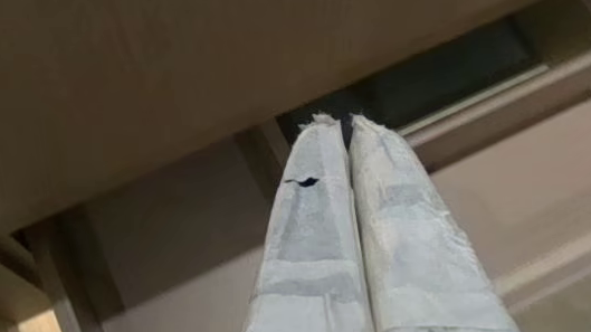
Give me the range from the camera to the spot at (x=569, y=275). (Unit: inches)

25.7 in

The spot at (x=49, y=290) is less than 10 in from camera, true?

no

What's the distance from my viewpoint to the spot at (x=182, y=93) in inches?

22.2 in

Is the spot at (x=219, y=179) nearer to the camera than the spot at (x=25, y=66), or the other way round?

the spot at (x=25, y=66)

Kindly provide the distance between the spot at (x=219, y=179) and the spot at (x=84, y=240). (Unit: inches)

6.9 in

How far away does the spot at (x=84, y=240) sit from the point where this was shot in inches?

33.1 in

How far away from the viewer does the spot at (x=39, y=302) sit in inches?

32.5 in

